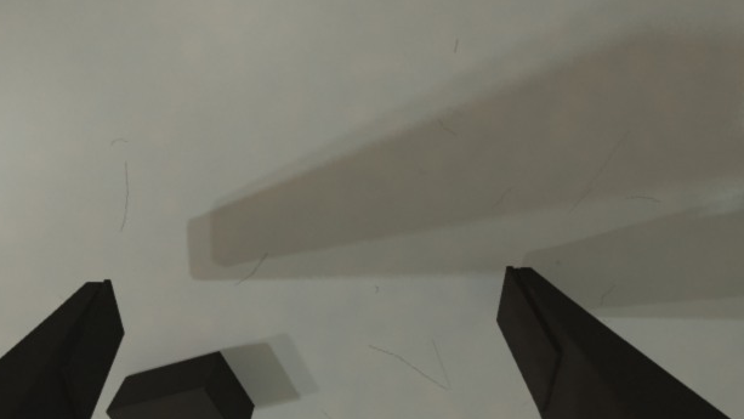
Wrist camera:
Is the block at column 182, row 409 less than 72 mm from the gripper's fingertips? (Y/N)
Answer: Y
